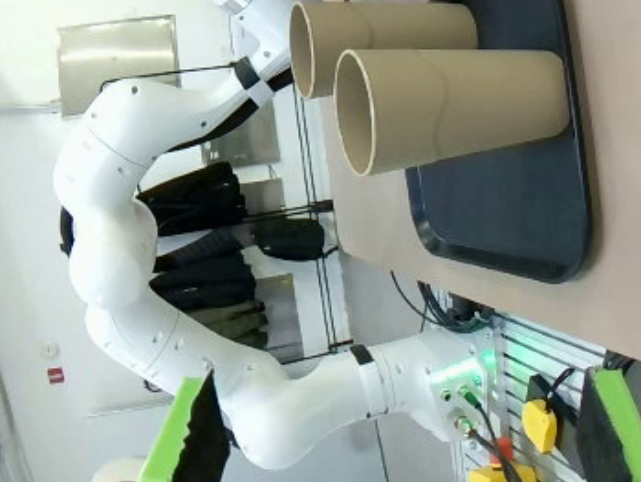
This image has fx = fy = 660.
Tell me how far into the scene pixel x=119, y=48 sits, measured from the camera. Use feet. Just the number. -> 13.2
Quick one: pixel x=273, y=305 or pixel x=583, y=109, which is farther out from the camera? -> pixel x=273, y=305
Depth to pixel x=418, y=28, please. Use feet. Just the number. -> 1.8
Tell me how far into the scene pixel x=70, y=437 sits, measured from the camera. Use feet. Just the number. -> 13.8
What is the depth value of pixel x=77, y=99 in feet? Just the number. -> 13.1
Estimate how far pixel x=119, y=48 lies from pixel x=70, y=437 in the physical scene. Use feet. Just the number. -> 8.5
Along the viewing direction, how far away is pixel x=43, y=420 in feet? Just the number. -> 13.6
